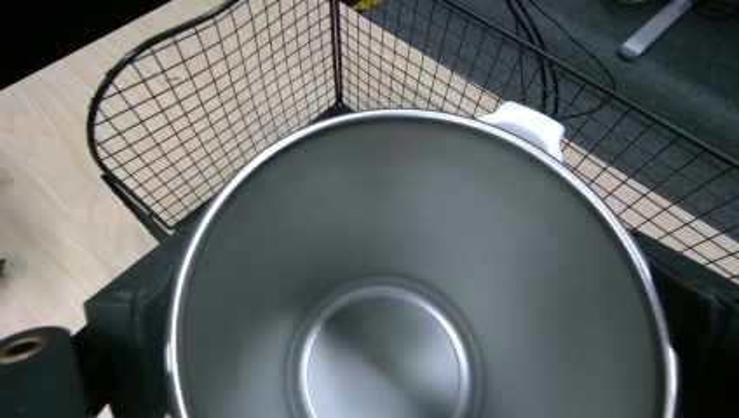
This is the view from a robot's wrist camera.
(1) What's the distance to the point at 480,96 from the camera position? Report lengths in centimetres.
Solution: Approximately 39.8 centimetres.
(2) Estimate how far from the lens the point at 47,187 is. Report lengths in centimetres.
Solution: Approximately 33.8 centimetres.
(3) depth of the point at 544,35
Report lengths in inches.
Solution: Approximately 55.2 inches.
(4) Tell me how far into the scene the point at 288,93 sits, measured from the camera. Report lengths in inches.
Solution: Approximately 15.7 inches.
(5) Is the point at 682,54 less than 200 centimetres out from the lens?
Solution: Yes.
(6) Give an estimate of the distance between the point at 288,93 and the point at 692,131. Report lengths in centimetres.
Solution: Approximately 138.8 centimetres.
